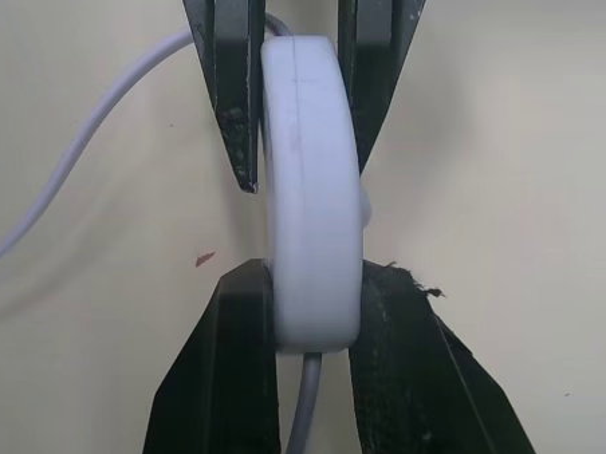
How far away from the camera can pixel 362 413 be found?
0.081 metres

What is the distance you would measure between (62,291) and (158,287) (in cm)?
3.4

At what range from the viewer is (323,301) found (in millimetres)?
74

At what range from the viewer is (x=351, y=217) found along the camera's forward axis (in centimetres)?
7.8

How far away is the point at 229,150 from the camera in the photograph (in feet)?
0.348

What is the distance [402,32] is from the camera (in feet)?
0.328

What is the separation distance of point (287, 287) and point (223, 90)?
0.149 ft

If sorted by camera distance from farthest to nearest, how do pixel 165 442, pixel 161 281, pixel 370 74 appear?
pixel 161 281, pixel 370 74, pixel 165 442

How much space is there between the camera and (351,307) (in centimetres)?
7.5

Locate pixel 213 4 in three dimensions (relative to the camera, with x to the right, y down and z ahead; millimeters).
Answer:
(-17, -42, 99)

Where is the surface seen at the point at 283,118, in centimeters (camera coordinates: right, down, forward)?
(-0.3, -1.6, 7.9)

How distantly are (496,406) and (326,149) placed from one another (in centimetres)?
4.1

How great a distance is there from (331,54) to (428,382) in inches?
2.06

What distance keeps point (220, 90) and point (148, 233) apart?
0.085 m

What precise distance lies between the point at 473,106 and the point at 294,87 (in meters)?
0.109

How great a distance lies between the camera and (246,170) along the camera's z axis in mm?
107

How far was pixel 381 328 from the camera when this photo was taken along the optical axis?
0.232 ft

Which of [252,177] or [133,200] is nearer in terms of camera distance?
[252,177]

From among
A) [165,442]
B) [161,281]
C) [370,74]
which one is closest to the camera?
[165,442]

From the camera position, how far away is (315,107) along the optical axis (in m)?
0.080

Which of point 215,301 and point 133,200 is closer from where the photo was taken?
point 215,301

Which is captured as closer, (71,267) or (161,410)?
(161,410)

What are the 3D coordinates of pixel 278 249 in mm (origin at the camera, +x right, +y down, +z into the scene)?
(-4, 3, 76)
